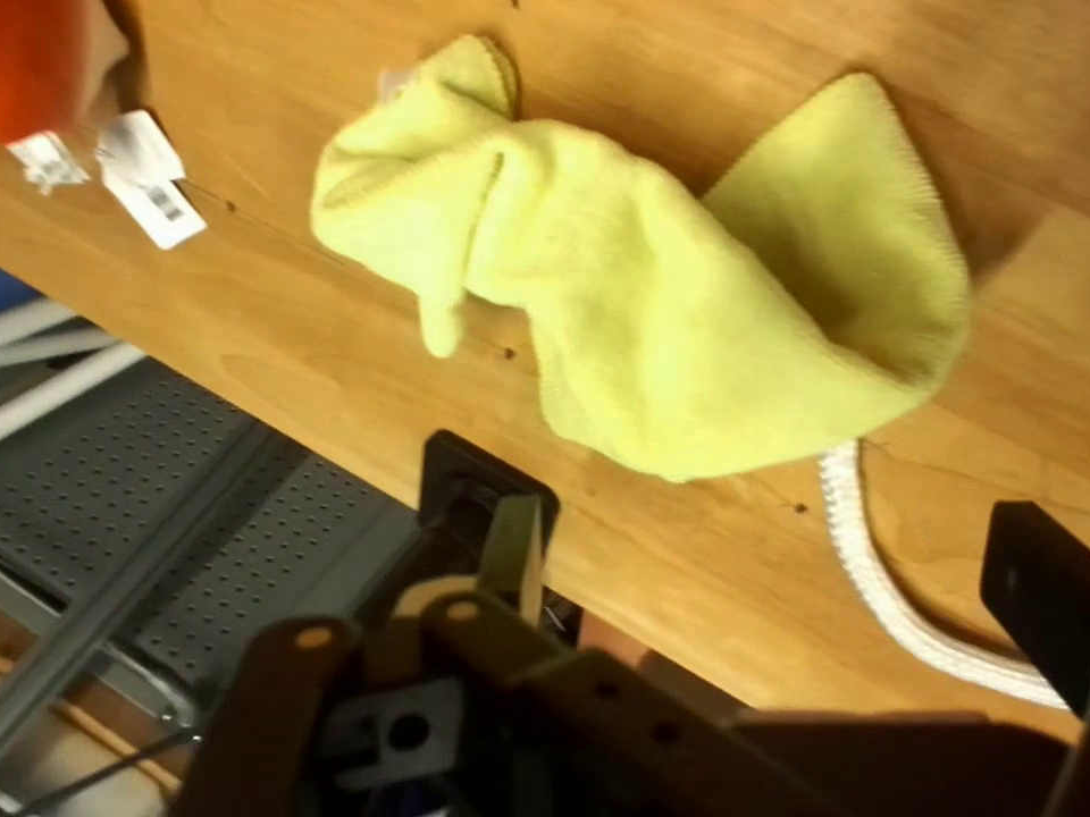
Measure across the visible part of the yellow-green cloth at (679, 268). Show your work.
Actual size ≈ 19.4 cm
Opposite edges: (316, 234), (967, 296)
Apparent size = sqrt((967 - 316)^2 + (296 - 234)^2) = 654 px
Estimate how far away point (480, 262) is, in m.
0.24
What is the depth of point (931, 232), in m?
0.22
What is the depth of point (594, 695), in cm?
9.0
